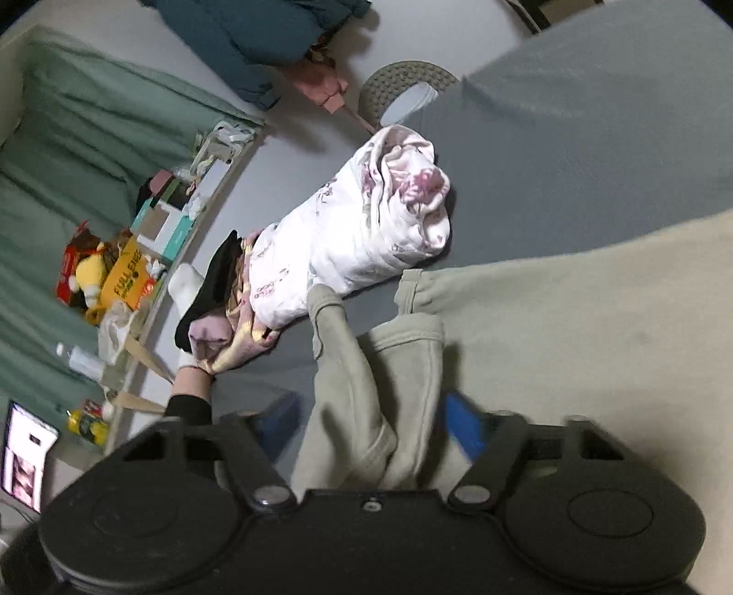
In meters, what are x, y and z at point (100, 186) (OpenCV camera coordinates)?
(-1.354, -0.650, 1.194)

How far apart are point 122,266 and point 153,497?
1291 mm

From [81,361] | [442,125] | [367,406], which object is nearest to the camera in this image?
[367,406]

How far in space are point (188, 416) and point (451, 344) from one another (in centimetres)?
47.9

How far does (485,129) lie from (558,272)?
0.17 meters

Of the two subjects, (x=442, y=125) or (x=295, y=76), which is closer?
(x=442, y=125)

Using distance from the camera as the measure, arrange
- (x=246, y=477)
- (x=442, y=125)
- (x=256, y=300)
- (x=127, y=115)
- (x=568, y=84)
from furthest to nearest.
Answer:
(x=127, y=115), (x=256, y=300), (x=442, y=125), (x=568, y=84), (x=246, y=477)

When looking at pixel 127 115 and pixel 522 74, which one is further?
pixel 127 115

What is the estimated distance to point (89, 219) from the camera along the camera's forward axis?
111.3 cm

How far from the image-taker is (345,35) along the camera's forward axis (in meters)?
1.09

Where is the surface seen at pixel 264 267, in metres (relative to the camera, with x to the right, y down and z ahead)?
(-0.129, -0.058, 0.386)

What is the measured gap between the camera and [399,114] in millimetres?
1071

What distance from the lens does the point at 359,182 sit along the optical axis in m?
0.28

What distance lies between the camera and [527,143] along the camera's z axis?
20.5cm

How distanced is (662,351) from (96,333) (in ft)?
5.09

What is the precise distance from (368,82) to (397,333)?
1.53 m

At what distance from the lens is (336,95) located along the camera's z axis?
109.8 cm

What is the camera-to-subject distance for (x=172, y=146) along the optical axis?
1146mm

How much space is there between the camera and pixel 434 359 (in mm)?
136

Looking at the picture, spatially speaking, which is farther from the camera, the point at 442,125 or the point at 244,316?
the point at 244,316

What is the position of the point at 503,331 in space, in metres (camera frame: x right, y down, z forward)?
(0.065, 0.007, 0.162)

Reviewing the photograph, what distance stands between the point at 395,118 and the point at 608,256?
1.17m

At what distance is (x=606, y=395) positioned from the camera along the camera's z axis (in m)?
0.11
